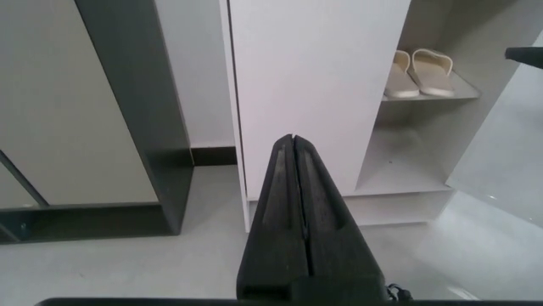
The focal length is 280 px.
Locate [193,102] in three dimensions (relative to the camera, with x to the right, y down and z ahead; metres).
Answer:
(-0.214, -0.149, 0.759)

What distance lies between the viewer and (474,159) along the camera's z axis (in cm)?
56.5

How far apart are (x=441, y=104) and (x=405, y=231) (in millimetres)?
327

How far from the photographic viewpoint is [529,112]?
47.0 cm

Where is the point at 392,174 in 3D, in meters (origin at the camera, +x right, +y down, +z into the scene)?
(0.292, 0.042, 0.666)

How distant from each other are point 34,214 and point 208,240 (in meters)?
0.444

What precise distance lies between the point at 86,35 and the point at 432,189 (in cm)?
71.4

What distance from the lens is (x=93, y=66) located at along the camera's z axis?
1.330ft

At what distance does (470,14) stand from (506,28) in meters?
0.112

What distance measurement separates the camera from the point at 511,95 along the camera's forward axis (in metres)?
0.476

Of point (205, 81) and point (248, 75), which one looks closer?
point (248, 75)

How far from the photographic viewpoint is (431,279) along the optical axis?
0.630 meters

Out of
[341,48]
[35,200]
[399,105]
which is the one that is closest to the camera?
[341,48]

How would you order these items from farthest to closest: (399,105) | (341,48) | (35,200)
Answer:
1. (399,105)
2. (35,200)
3. (341,48)

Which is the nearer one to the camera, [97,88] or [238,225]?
[97,88]

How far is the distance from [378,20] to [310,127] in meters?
0.198

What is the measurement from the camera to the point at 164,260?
658 mm

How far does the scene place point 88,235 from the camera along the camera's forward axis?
0.684 meters

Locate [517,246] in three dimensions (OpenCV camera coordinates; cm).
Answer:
(60.8, 22.2, 68.1)

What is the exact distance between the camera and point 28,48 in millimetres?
382

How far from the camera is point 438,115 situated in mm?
666

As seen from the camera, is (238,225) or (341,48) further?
(238,225)

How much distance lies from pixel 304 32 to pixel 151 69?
34.3cm
